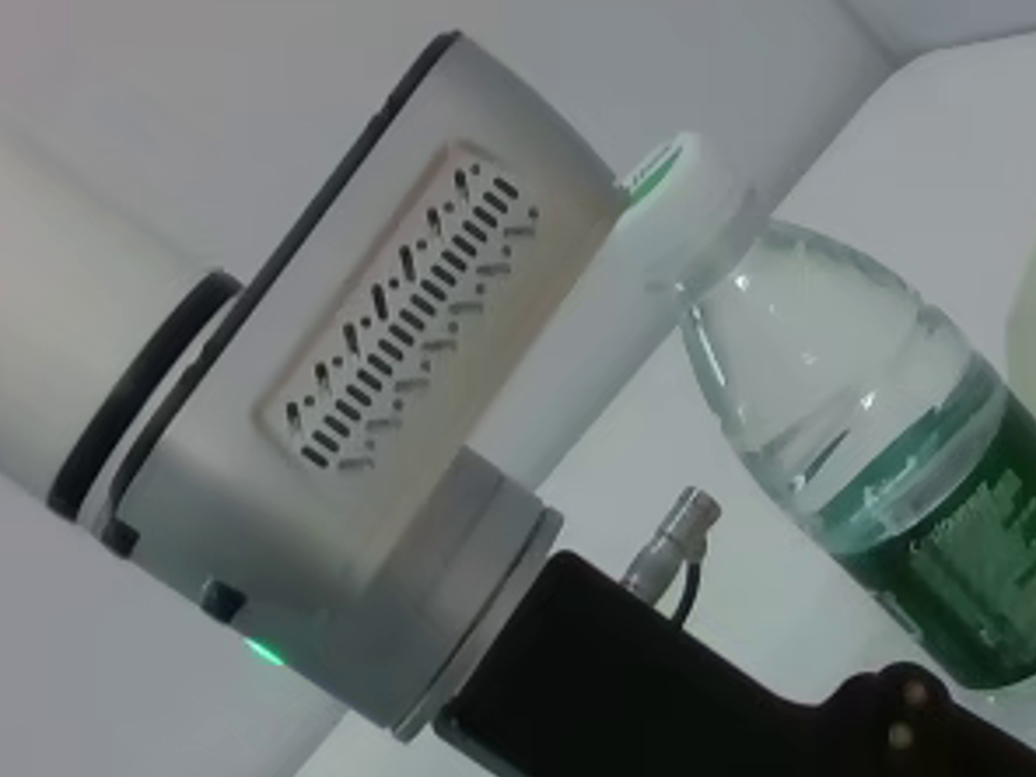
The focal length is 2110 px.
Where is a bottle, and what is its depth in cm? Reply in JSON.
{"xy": [855, 400], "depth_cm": 49.0}
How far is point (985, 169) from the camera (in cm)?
83.9
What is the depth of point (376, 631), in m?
0.399
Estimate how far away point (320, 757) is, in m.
0.930
